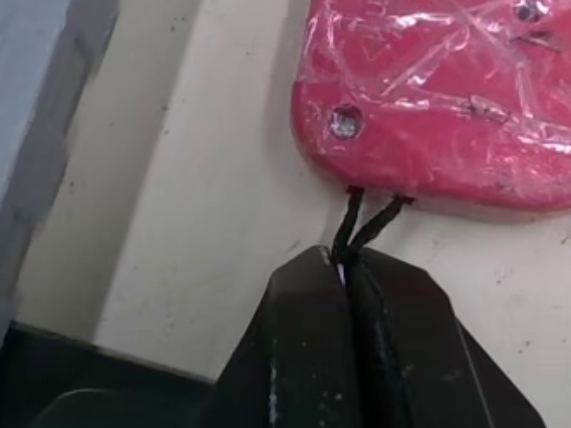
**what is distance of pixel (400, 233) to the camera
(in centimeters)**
11 centimeters

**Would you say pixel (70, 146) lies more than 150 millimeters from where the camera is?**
no

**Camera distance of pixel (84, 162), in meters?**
0.11 meters

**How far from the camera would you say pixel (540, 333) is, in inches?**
4 inches

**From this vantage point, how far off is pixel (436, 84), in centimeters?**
9 centimeters

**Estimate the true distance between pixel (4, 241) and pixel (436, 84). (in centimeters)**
6 centimeters

